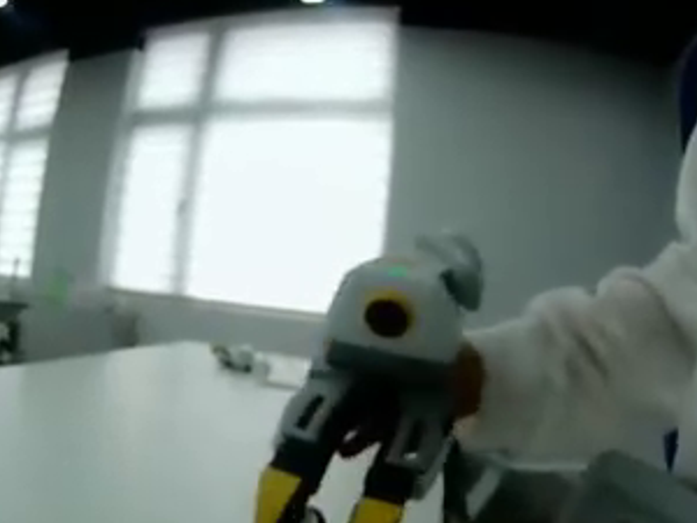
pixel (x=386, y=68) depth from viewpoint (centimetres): 249
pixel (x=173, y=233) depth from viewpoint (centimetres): 264
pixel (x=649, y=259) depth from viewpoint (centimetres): 213
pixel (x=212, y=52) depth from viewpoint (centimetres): 269
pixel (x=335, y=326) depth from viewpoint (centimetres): 27
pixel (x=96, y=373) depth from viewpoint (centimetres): 128
